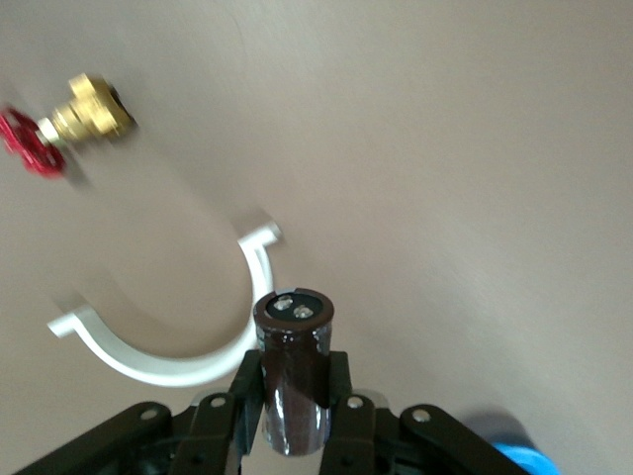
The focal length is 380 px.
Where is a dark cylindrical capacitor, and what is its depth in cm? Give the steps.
Location: (293, 319)
Edge pixels: (294, 289), (294, 454)
Apparent size = 454 - 289 = 165 px
True size ~ 6.5 cm
Distance = focal length * true size / apparent size = 380 * 6.5 / 165 = 15.0 cm
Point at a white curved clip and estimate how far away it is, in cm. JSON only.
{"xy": [148, 368], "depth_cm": 31.5}
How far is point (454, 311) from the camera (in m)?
0.311
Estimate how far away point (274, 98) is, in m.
0.276
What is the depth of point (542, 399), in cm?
32.7
